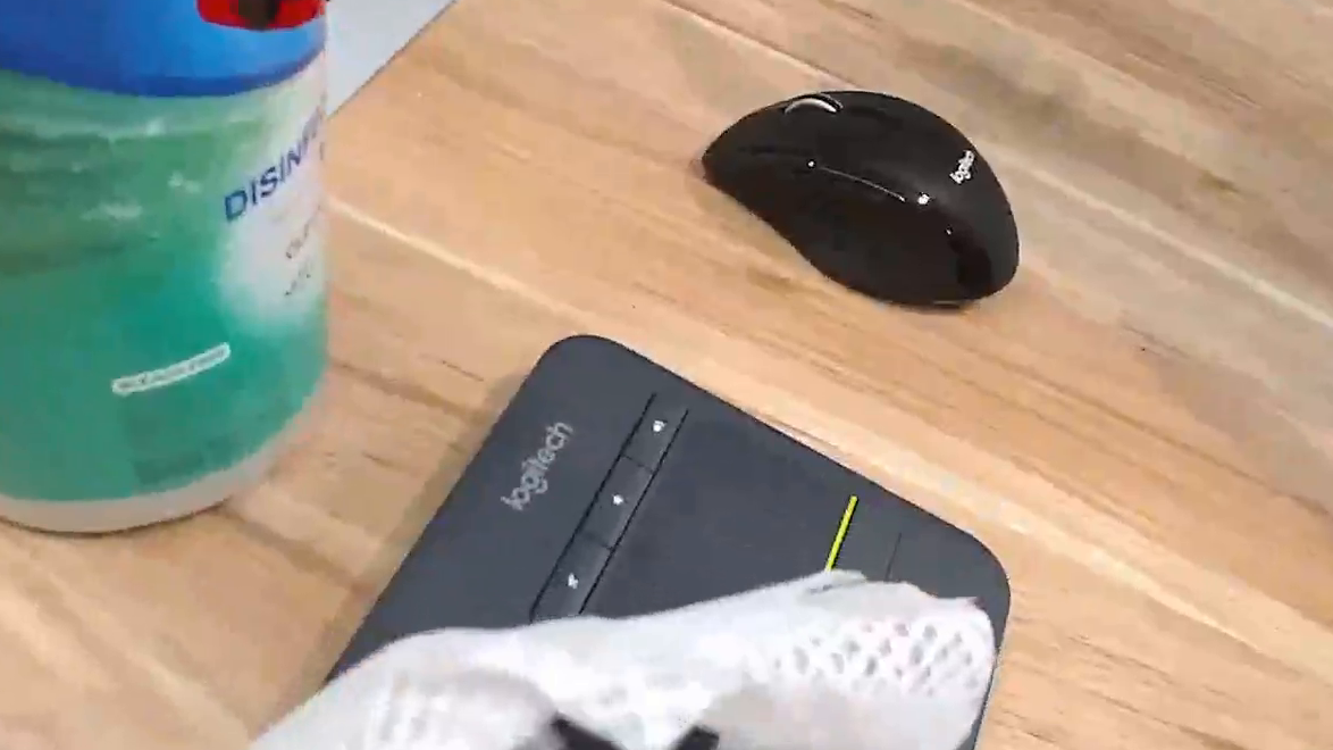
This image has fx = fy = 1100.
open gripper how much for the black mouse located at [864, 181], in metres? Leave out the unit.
0.063
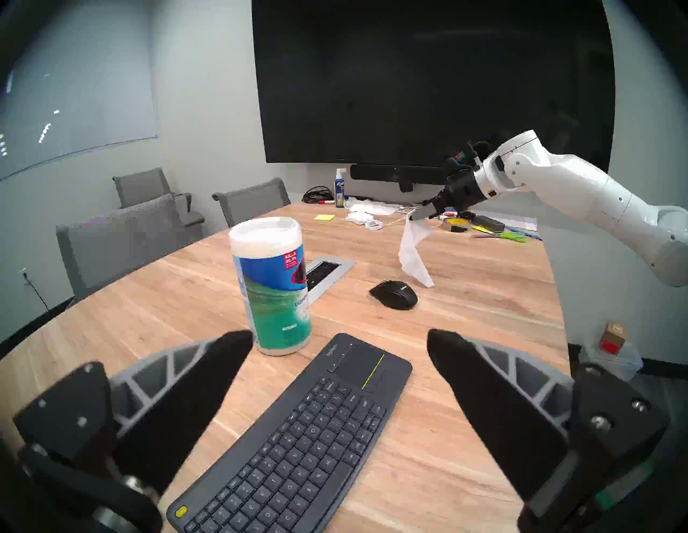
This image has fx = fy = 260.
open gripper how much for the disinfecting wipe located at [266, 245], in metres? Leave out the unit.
0.098
